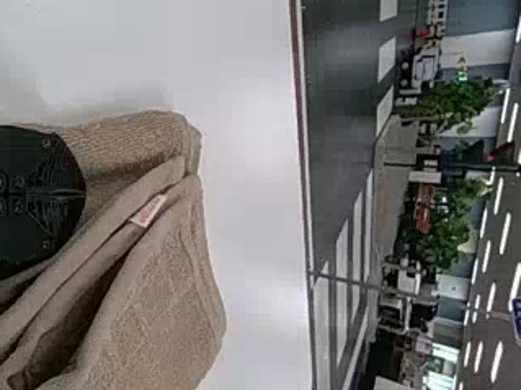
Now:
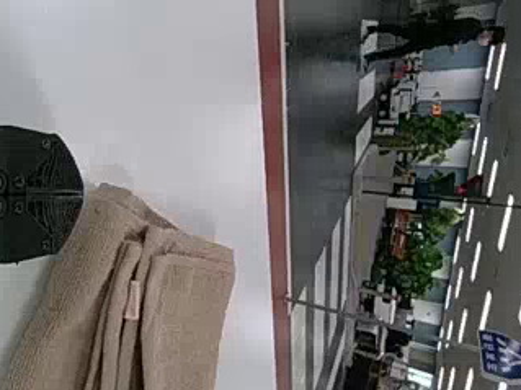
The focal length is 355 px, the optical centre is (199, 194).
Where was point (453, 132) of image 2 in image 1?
[480, 99]
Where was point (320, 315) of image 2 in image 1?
[343, 290]
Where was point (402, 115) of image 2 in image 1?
[425, 83]
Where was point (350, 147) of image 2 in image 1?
[370, 119]
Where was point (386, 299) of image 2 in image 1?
[410, 273]
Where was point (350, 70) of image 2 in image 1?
[369, 38]
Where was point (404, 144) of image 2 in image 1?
[428, 113]
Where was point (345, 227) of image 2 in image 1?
[367, 202]
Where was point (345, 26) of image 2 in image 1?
out of view
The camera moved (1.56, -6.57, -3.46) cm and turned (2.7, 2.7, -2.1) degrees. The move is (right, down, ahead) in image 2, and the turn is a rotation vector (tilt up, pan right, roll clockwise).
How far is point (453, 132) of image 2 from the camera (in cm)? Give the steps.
In image 1: (480, 99)
Lens distortion: small
With the camera's turn undone = (480, 99) rotated by (-2.7, -2.7, 2.1) degrees = (454, 129)
Disparity in y = 129 - 132 = -3 px, too small to triangulate
Depth: about 786.4 cm
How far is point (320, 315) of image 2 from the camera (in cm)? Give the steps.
In image 1: (343, 290)
Lens distortion: small
With the camera's turn undone = (343, 290) rotated by (-2.7, -2.7, 2.1) degrees = (322, 311)
Disparity in y = 311 - 315 = -4 px, too small to triangulate
Depth: about 506.4 cm
